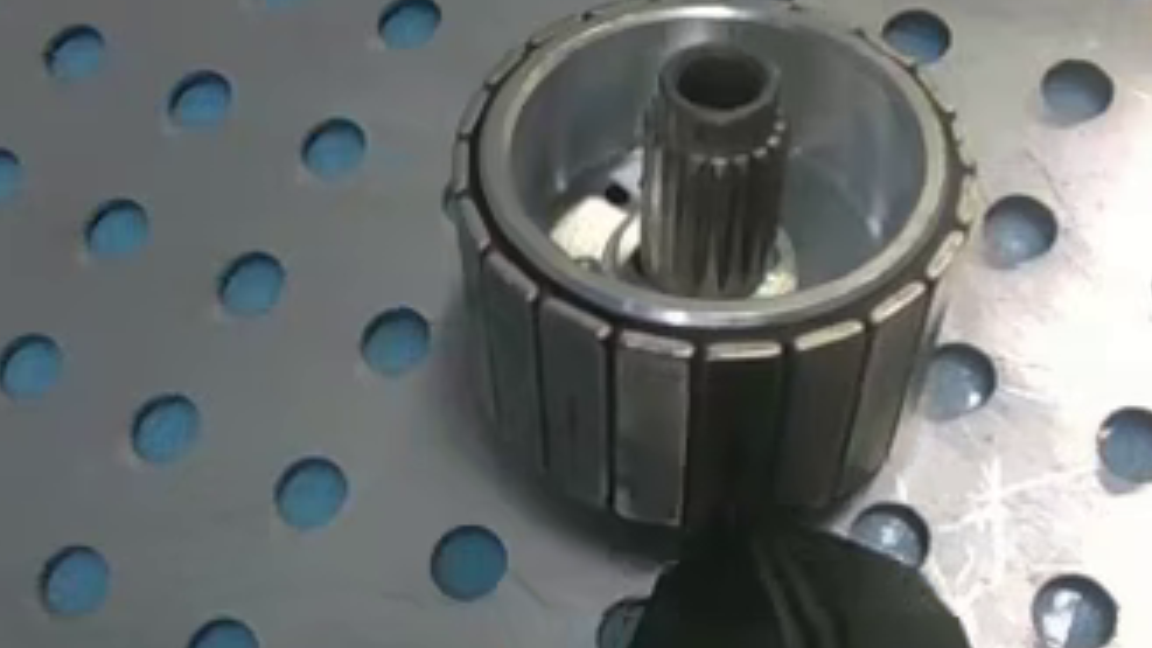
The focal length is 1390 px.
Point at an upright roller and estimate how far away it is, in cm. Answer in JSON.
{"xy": [709, 274], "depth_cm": 10.4}
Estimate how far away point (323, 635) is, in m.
0.11
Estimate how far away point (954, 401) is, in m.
0.11
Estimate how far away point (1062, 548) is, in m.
0.11
